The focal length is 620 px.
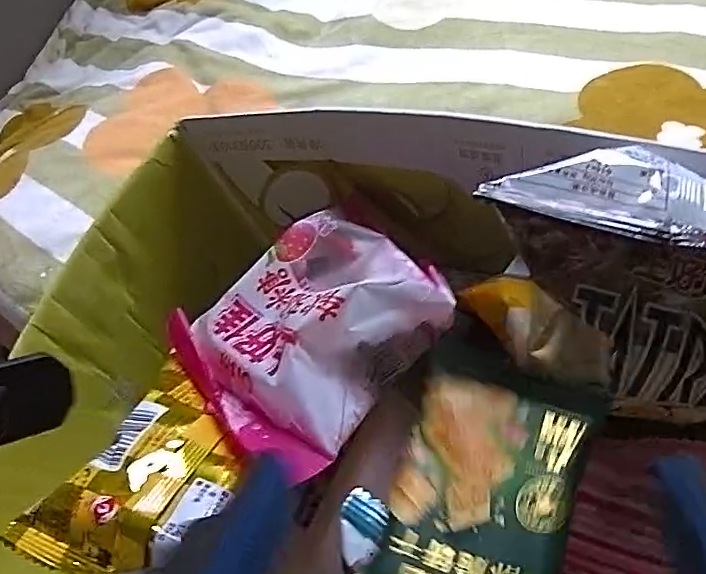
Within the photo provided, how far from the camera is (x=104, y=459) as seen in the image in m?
0.187

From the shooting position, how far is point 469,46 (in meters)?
0.751

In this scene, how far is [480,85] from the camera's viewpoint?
2.293ft

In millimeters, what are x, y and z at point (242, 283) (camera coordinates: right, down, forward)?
(-45, -2, 245)

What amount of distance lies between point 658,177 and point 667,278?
3.0cm

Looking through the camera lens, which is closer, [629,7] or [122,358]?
[122,358]

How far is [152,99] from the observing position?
32.17 inches

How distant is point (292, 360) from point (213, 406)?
0.121 feet

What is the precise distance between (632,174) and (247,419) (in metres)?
0.147

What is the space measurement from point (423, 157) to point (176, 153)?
0.133 m

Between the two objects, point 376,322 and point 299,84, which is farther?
point 299,84

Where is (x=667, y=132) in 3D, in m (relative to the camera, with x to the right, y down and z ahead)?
(0.318, -0.164, 0.558)

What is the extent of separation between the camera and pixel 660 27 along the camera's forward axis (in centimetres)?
65.9

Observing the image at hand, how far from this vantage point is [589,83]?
64.2 centimetres

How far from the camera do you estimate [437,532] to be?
151mm

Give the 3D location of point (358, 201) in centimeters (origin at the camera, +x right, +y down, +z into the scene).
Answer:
(0.2, -4.0, 28.4)

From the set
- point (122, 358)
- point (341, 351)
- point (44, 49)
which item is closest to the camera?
point (341, 351)

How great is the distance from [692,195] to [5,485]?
286mm

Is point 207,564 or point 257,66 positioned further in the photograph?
point 257,66

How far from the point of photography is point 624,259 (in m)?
0.153

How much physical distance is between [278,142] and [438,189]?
0.081 meters

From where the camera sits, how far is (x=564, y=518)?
14.2cm

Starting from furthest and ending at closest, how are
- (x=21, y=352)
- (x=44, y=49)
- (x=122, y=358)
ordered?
(x=44, y=49) → (x=122, y=358) → (x=21, y=352)
